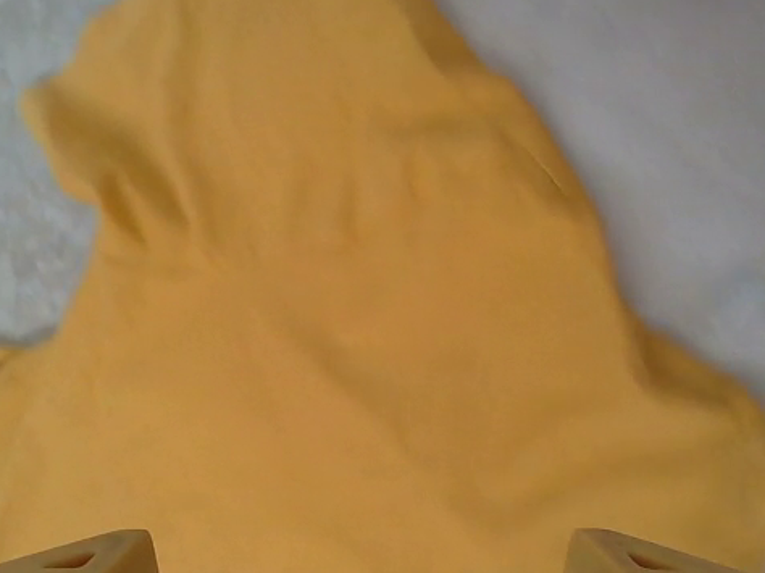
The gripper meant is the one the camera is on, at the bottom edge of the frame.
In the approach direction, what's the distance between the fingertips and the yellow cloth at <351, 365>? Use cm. 16.1 centimeters ahead.
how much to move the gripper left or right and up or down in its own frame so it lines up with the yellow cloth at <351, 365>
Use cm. Shift 0.5 centimeters left and 5.9 centimeters down.
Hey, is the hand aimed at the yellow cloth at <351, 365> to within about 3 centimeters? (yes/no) no
